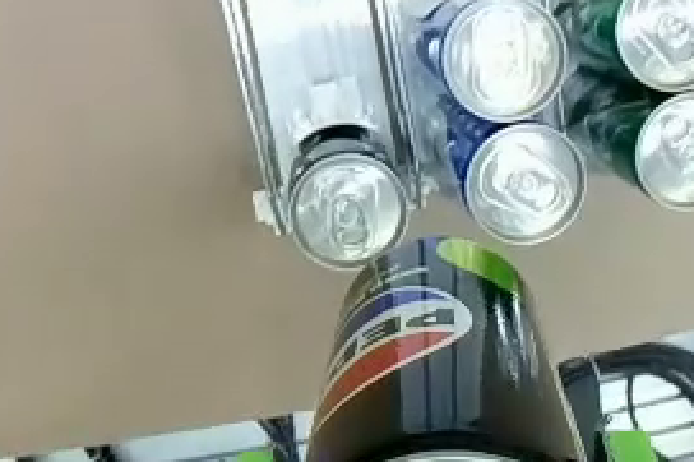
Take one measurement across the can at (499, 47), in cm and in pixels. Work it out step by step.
Real size ≈ 5.1 cm
Edges: (452, 95), (539, 9)
Apparent size = √((539 - 452)² + (95 - 9)²) = 122 px
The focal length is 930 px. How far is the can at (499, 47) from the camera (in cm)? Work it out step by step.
Depth = focal length · real size / apparent size = 930 · 5.1 / 122 = 38.9 cm
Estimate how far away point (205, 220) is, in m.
0.523
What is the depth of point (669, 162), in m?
0.385
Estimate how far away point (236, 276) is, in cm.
53.4
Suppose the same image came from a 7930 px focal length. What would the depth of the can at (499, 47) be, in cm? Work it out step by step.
Depth = focal length · real size / apparent size = 7930 · 5.1 / 122 = 331.5 cm
